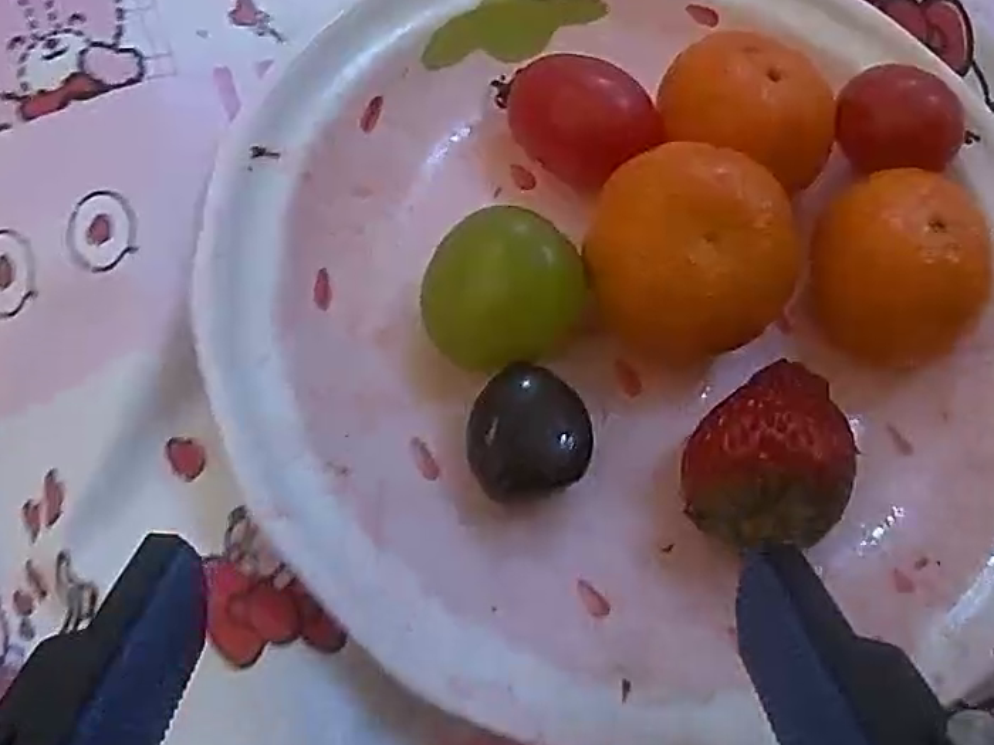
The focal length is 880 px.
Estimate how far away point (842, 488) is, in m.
0.15
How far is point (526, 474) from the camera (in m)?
0.16
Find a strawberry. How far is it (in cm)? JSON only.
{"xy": [774, 449], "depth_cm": 14.9}
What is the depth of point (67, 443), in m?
0.16
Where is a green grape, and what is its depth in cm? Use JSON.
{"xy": [506, 283], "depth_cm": 16.5}
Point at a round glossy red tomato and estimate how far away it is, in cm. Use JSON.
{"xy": [585, 117], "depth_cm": 18.8}
